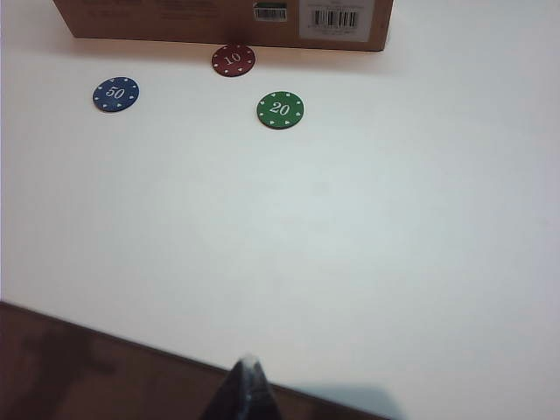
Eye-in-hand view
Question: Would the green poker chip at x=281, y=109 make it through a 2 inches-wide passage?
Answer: Yes

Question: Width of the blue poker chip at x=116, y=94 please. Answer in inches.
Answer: Roughly 1.5 inches

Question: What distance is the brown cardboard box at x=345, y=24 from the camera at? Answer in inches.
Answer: Roughly 13.2 inches

